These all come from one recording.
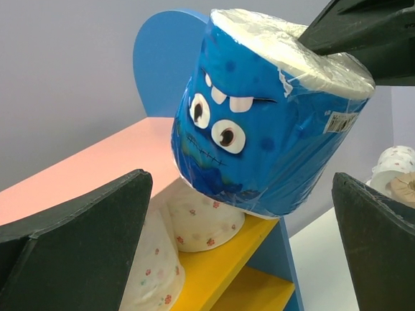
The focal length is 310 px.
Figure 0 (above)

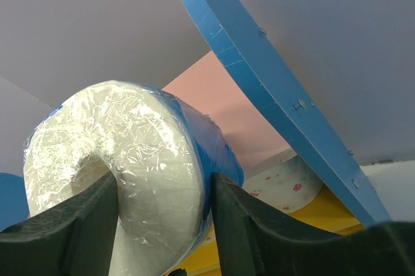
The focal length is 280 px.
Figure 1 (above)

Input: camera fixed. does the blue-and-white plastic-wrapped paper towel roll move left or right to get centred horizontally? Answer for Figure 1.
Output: right
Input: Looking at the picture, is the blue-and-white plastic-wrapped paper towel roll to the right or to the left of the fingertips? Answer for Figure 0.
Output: right
